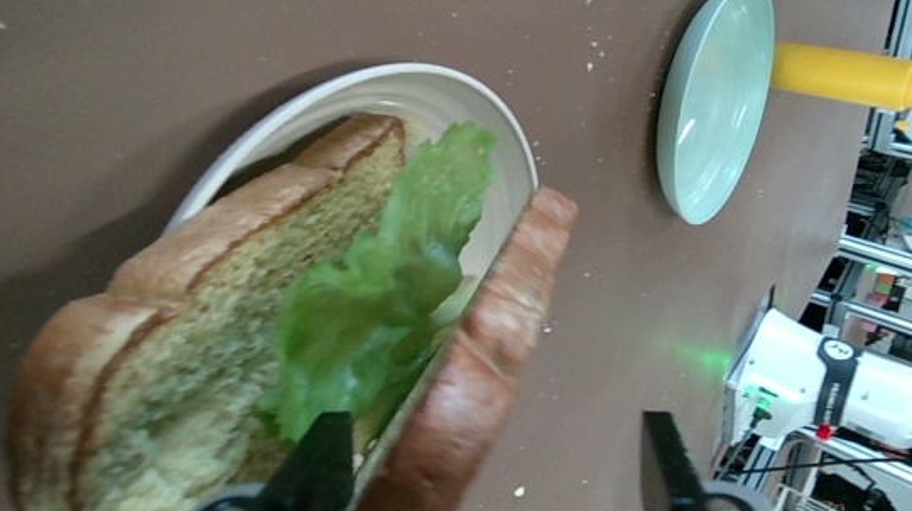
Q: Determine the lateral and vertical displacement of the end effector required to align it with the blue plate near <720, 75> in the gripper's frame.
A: Move 16.1 cm to the right and 12.6 cm up.
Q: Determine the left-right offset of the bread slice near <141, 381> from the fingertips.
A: That's 8.4 cm to the left.
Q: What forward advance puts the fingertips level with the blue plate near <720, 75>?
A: Something like 39.6 cm.
